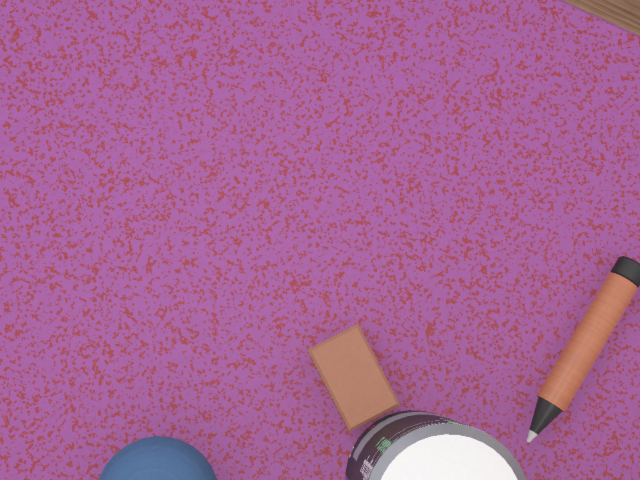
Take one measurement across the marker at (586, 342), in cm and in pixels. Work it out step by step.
True size ~ 10.2 cm
Edge pixels: (527, 441), (635, 261)
Apparent size = sqrt((635 - 527)**2 + (441 - 261)**2) = 210 px
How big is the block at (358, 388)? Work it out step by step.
True size ~ 4.3 cm
Edge pixels: (332, 337), (374, 418)
Apparent size = sqrt((374 - 332)**2 + (418 - 337)**2) = 91 px
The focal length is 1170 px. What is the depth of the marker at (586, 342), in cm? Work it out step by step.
Depth = focal length * true size / apparent size = 1170 * 10.2 / 210 = 56.8 cm
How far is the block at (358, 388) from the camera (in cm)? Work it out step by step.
Depth = focal length * true size / apparent size = 1170 * 4.3 / 91 = 55.3 cm
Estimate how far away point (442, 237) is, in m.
0.58
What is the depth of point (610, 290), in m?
0.57
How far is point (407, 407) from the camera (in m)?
0.58
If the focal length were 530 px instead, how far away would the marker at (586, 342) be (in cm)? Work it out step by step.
Depth = focal length * true size / apparent size = 530 * 10.2 / 210 = 25.7 cm
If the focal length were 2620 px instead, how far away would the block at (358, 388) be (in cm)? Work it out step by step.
Depth = focal length * true size / apparent size = 2620 * 4.3 / 91 = 123.8 cm
